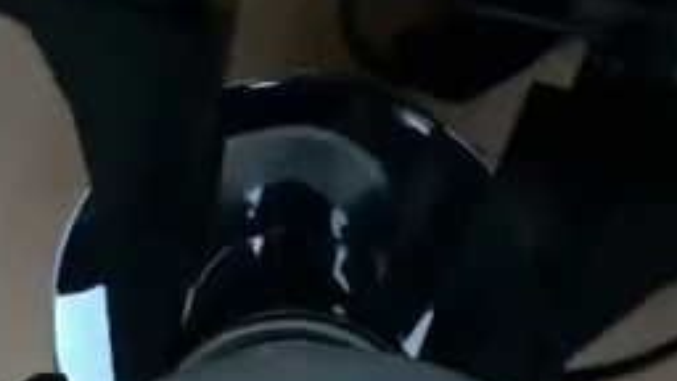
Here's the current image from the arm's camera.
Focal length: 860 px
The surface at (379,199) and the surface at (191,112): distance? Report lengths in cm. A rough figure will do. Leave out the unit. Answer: 7
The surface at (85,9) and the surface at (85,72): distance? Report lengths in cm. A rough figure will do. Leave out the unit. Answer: 1
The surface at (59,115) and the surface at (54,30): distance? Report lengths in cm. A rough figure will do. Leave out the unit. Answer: 9
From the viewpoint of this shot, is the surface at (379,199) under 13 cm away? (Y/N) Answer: N
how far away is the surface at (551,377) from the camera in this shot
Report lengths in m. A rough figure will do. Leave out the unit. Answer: 0.12
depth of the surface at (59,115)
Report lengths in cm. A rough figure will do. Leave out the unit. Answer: 18
